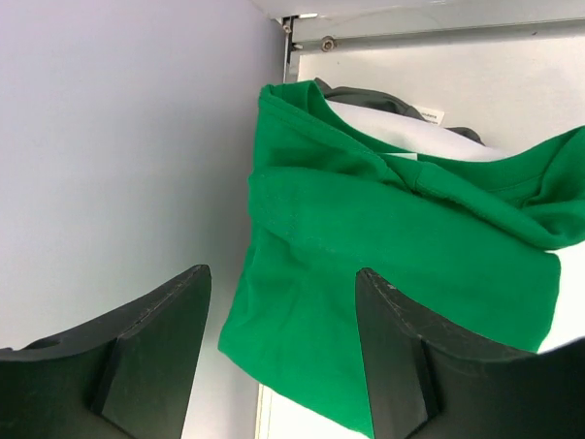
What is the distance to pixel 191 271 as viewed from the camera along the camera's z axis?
13.3cm

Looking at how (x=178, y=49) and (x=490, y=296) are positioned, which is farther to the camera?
(x=178, y=49)

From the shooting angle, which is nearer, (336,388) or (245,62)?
(336,388)

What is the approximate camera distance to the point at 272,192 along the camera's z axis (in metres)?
0.236

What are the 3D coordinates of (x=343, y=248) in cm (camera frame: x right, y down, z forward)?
(3.1, 1.8, 23.1)

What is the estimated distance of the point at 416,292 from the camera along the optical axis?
0.750ft

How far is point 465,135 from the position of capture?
0.911ft

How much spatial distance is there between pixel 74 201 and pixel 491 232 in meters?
0.243

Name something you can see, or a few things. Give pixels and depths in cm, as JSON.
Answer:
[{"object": "smooth white t-shirt", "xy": [419, 140], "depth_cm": 25.8}, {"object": "thin dark grey-green t-shirt", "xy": [366, 96], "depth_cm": 30.6}, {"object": "plain pale wall", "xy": [113, 138], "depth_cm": 23.6}, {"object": "bright green t-shirt", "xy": [414, 268], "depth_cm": 22.4}]

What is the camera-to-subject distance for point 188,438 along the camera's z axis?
32.3 centimetres

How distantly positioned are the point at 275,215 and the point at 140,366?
0.160 m

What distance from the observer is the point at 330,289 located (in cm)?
25.6

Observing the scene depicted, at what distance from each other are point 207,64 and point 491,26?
8.40 inches

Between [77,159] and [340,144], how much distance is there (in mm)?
154

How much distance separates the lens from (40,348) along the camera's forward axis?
6.8cm

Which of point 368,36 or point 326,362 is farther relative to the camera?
point 368,36

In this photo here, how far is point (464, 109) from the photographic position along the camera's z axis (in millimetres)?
284

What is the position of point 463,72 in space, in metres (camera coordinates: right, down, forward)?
(0.128, -0.110, 0.284)
